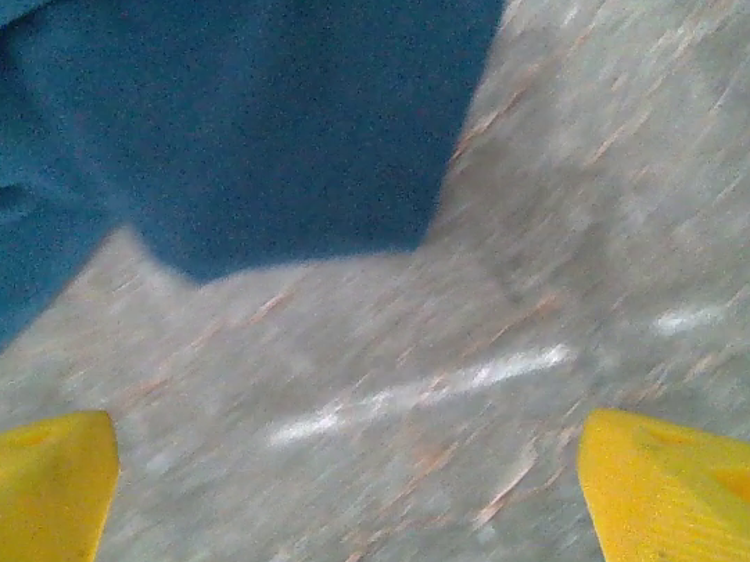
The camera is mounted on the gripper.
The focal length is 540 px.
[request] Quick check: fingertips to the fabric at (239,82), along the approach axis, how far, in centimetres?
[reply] 7.8
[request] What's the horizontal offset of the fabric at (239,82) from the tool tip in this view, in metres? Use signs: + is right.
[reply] -0.029
